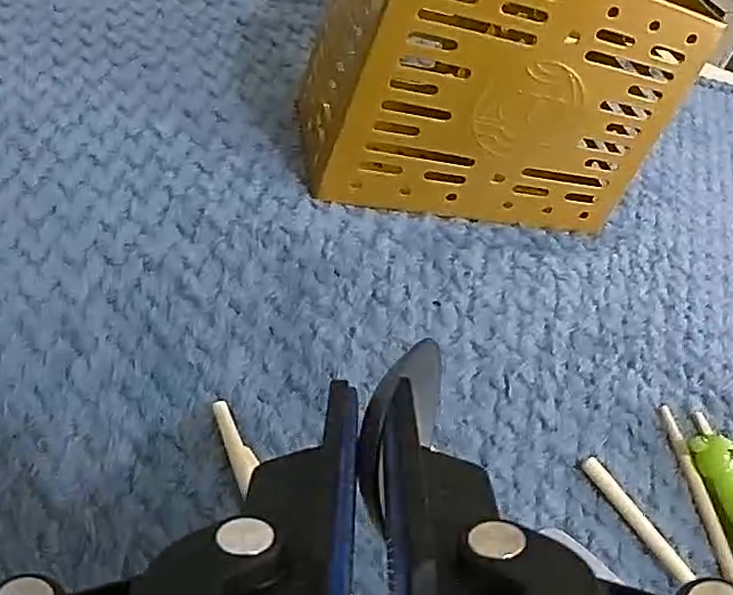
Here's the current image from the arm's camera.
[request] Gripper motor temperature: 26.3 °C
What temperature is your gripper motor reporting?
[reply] My gripper motor is reporting 26.3 °C.
[request] Range to the gold perforated utensil holder at (506, 51) in meters? Roughly is fine. Just the number.
[reply] 0.25
[request] distance camera the spot at pixel (192, 279)
Measure in meters. Roughly is fine. Just the number.
[reply] 0.25
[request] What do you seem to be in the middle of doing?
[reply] Gripping a utensil, perhaps to put it away
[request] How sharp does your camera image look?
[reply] Somewhat soft and grainy
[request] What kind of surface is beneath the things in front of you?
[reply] Blue textured fabric
